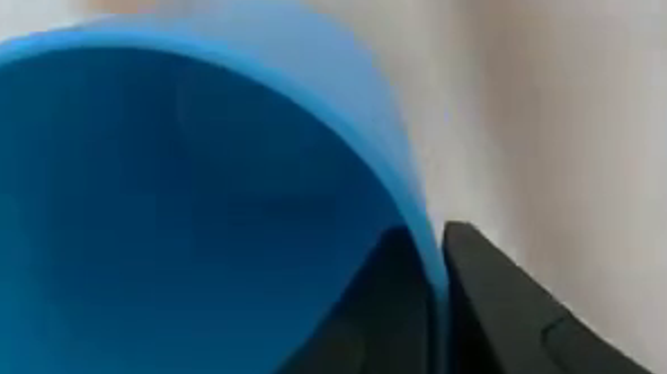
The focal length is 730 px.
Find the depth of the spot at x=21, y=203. Looking through the camera, the spot at x=21, y=203 is about 123 millimeters away.
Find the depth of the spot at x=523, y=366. Looking through the camera, the spot at x=523, y=366 is about 66 millimeters away.
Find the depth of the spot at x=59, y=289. Looking through the camera, the spot at x=59, y=289 is about 128 millimeters away.
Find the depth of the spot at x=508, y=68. Looking through the camera, the spot at x=508, y=68 is about 181 millimeters away.
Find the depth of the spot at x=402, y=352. Looking through the camera, the spot at x=402, y=352 is about 69 millimeters away.
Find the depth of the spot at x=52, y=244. Looking through the camera, the spot at x=52, y=244 is about 130 millimeters away.
